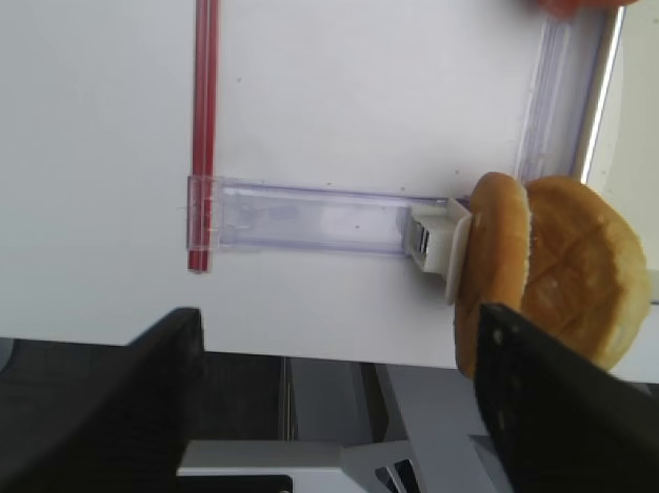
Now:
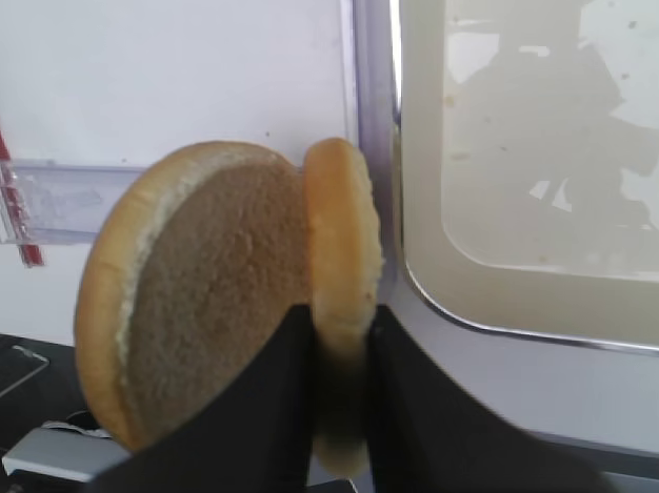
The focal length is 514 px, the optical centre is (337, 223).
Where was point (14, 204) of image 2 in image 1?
[208, 214]
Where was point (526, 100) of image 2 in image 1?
[625, 163]
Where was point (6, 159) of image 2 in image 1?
[210, 175]
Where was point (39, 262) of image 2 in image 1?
[206, 269]
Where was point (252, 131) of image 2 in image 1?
[447, 169]
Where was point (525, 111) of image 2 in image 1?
[624, 170]
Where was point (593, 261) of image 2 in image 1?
[645, 258]
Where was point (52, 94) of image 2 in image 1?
[284, 128]
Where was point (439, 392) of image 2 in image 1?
on the gripper
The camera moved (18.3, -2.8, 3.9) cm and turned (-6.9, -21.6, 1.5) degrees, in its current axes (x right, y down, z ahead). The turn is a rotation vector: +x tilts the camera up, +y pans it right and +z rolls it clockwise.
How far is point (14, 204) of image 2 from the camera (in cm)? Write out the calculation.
In image 1: (208, 214)
Lens distortion: small
With the camera's turn undone = (208, 214) rotated by (6.9, 21.6, -1.5) degrees = (404, 153)
Parallax in x = 404 - 14 = 390 px
Pixels from centre = 404 - 337 = 67 px
Depth = (focal length * move right - pixels from centre * move ahead) / parallax = (514 * 18.3 - 67 * 3.9) / 390 = (9406.2 - 261.3) / 390 = 9144.9 / 390 = 23.4 cm
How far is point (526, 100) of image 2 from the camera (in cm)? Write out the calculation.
In image 1: (625, 163)
Lens distortion: small
With the camera's turn undone = (625, 163) rotated by (6.9, 21.6, -1.5) degrees = (981, 48)
Parallax in x = 981 - 526 = 455 px
Pixels from centre = 981 - 337 = 644 px
Depth = (focal length * move right - pixels from centre * move ahead) / parallax = (514 * 18.3 - 644 * 3.9) / 455 = (9406.2 - 2511.6) / 455 = 6894.6 / 455 = 15.2 cm
